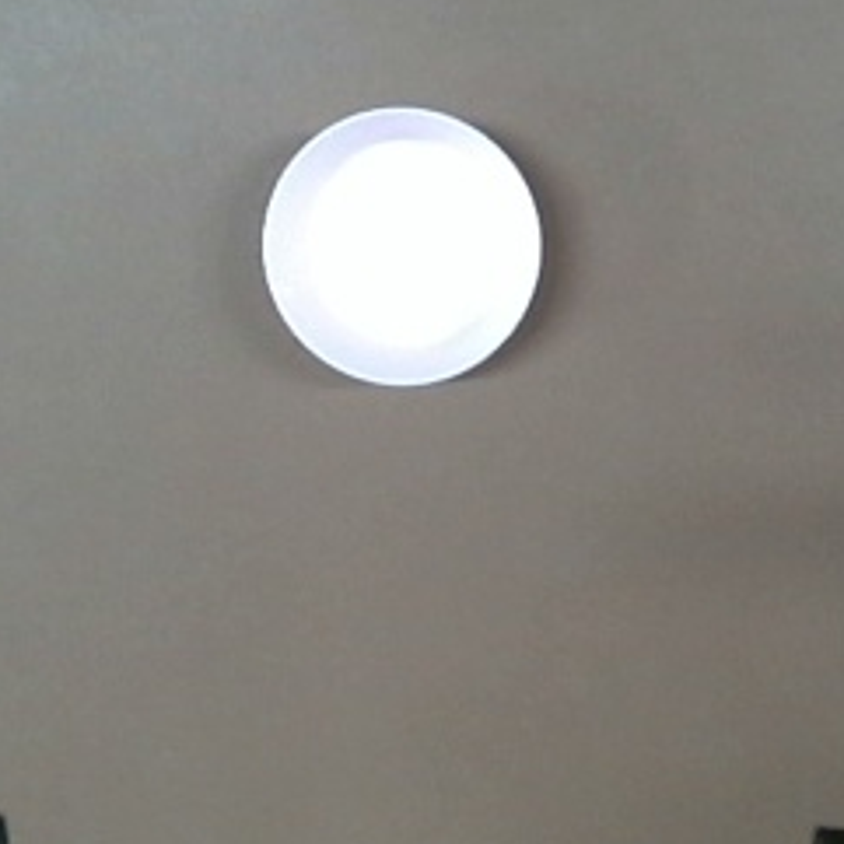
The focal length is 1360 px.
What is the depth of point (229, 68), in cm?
61.5
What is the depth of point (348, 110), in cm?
61.8
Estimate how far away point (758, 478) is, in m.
0.641
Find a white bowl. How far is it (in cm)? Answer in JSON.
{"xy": [404, 222], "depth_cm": 61.8}
